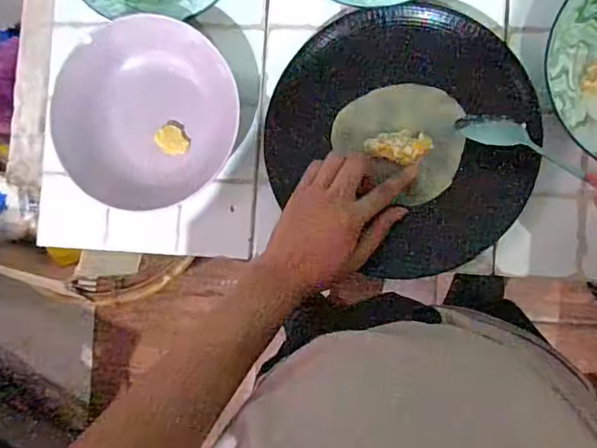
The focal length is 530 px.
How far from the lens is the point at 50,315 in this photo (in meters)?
1.570

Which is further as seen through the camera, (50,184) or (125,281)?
(125,281)

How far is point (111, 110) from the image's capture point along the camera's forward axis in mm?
579

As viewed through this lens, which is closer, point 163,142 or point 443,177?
point 443,177

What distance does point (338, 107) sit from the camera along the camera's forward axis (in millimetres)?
538

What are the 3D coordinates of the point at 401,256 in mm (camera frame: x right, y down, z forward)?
(101, 31, 501)

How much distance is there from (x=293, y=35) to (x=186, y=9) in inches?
4.43

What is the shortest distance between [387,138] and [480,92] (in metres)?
0.104

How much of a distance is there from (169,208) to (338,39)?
253mm

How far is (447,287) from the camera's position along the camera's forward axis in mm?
501

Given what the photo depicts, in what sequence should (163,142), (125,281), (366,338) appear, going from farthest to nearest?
1. (125,281)
2. (163,142)
3. (366,338)

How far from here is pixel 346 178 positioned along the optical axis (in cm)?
49.7

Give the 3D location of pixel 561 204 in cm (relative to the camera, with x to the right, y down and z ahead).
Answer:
(26.0, -2.0, 49.7)

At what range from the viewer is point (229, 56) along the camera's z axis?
58.0 centimetres

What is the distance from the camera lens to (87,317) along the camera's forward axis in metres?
1.591

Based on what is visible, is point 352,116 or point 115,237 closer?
point 352,116

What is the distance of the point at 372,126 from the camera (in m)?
0.533

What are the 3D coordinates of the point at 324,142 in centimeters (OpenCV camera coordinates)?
(2.9, -8.5, 54.3)

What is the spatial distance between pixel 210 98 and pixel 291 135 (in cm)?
9.9

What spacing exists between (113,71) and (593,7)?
0.480 metres

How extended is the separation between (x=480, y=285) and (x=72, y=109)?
17.70 inches

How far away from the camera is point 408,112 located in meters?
0.526

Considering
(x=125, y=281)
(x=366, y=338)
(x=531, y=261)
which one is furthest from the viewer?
(x=125, y=281)
